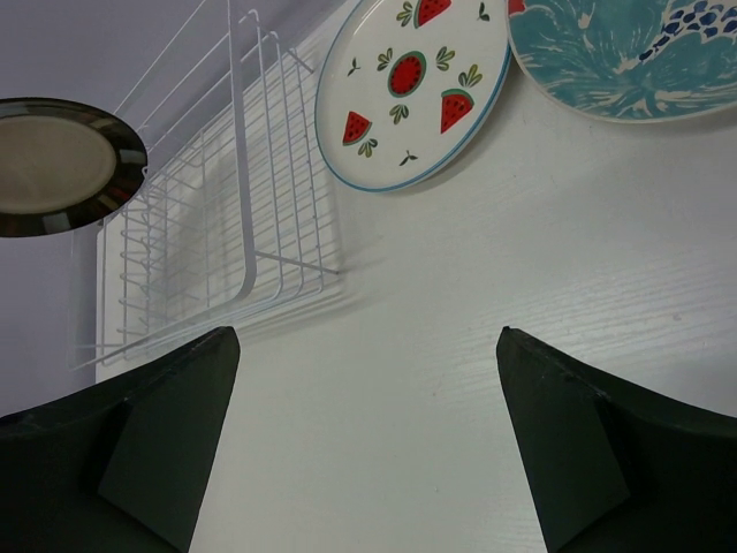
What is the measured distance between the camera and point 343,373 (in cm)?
40.6

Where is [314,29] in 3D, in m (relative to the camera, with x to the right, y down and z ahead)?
(-0.056, -0.274, 0.503)

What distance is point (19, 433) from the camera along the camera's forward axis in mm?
63

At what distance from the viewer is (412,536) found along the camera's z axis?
0.337 meters

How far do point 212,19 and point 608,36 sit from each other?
39.6cm

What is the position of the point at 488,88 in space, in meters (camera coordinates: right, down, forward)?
(0.092, -0.139, 0.336)

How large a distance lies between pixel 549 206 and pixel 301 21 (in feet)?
1.247

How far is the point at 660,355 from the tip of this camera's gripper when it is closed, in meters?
0.194

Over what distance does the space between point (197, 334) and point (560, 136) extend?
478 millimetres

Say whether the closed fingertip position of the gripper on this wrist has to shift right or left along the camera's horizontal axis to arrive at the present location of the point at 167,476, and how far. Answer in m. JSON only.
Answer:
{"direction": "left", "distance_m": 0.043}

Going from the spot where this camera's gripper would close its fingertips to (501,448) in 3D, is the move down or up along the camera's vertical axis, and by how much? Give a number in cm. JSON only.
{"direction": "down", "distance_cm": 9.5}

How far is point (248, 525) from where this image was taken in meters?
0.466

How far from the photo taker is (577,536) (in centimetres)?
9.1

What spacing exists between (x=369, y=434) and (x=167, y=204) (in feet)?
1.614

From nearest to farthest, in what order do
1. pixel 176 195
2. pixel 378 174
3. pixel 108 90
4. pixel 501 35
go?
pixel 501 35
pixel 378 174
pixel 108 90
pixel 176 195

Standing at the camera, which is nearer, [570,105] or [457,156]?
[570,105]

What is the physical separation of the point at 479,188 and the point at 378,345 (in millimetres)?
151

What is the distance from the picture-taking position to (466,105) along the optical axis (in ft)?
1.140

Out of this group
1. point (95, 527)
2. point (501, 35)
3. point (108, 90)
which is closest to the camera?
point (95, 527)

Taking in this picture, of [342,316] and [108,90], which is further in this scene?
[108,90]

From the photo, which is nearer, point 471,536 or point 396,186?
point 471,536

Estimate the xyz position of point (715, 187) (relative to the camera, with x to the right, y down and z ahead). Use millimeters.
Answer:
(191, -48, 244)

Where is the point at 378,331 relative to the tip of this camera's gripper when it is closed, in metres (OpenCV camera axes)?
(0.011, 0.027, 0.237)

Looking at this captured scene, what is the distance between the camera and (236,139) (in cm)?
36.0

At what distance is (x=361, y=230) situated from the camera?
16.33 inches

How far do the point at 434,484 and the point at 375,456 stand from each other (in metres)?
0.057

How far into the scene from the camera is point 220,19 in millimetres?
484
